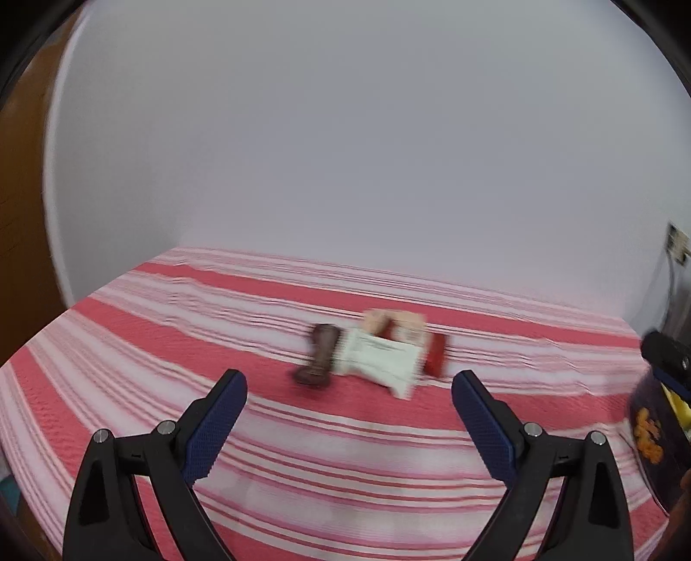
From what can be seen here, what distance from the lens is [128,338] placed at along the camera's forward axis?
0.246m

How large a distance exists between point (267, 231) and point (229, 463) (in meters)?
0.456

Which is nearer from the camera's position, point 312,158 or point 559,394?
point 559,394

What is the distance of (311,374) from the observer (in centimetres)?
24.1

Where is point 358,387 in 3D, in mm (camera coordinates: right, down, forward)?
(10, 91, 238)

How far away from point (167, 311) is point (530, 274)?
2.100 feet

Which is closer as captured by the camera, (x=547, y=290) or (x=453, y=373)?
(x=453, y=373)

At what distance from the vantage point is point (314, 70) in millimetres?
355

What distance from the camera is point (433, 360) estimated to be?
262mm

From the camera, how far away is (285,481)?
0.477 feet

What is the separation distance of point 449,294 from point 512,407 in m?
0.245

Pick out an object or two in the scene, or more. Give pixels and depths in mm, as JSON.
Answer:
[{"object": "red packet", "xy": [435, 360], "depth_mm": 264}, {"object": "beige packet", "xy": [397, 322], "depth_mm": 312}, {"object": "white packet", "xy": [380, 358], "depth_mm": 251}, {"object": "red-and-white striped cloth", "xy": [302, 449], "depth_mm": 172}]

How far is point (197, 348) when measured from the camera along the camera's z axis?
0.845 ft

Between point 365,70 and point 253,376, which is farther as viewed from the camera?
point 365,70

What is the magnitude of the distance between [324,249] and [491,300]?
1.074ft

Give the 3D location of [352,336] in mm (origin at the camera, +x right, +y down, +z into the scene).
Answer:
(4, 47, 274)

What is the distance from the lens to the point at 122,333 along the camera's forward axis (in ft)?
0.825

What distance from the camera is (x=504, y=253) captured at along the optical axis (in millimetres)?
440
